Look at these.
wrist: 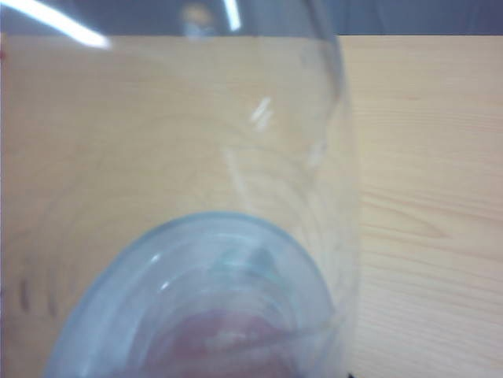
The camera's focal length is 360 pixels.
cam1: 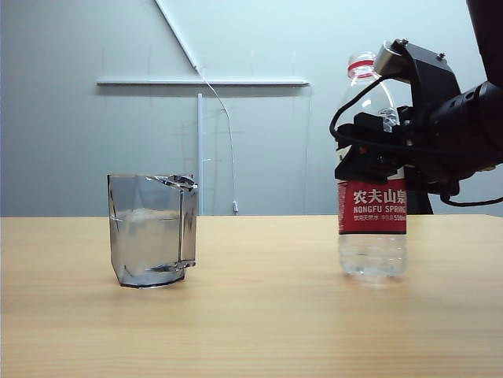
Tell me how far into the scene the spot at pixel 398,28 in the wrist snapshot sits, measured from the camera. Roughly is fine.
Around 1593 millimeters.
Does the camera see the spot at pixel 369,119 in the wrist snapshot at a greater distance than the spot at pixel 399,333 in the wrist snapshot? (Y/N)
Y.
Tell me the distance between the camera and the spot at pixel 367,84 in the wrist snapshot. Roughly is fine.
Around 418 millimeters.
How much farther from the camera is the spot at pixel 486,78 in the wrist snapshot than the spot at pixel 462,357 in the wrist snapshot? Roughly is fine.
Around 208 millimeters.
